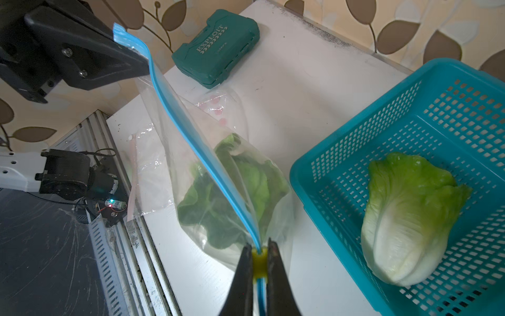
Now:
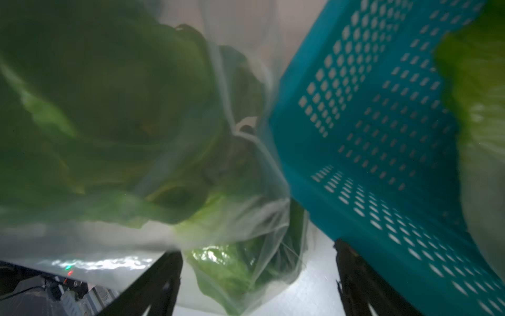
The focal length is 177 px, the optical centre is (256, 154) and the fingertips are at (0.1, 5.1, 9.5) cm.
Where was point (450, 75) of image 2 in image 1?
[371, 177]
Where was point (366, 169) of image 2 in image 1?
[326, 202]
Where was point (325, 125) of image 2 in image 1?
[317, 176]
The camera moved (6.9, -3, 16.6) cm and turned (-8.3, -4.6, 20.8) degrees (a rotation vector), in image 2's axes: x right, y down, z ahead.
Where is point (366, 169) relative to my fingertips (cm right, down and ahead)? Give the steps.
In image 1: (326, 202)
Lens distortion: small, but non-square pixels can throw off triangulation
Depth ≈ 18.2 cm
Right of the camera = (x - centre x) · depth / focal length = (366 - 256) · 18.2 / 177 = 11.3 cm
Down from the camera = (y - centre y) · depth / focal length = (169 - 154) · 18.2 / 177 = 1.5 cm
From the fingertips = (right, down, depth) - fingertips = (11.3, 1.5, 18.2) - (0.1, 5.1, 9.5) = (11.2, -3.6, 8.7) cm
Between the fingers? no
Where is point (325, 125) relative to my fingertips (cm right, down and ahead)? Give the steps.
In image 1: (317, 176)
Lens distortion: small
Without the rotation = (317, 176) rotated by (8.3, 4.6, -20.8) degrees = (333, 125)
Parallax in x = 333 - 325 = 8 px, too small to triangulate
Depth ≈ 17.9 cm
Right of the camera = (x - centre x) · depth / focal length = (325 - 256) · 17.9 / 177 = 7.0 cm
Down from the camera = (y - centre y) · depth / focal length = (125 - 154) · 17.9 / 177 = -2.9 cm
From the fingertips = (right, down, depth) - fingertips = (7.0, -2.9, 17.9) - (0.1, 5.1, 9.5) = (6.9, -8.0, 8.4) cm
Between the fingers? no
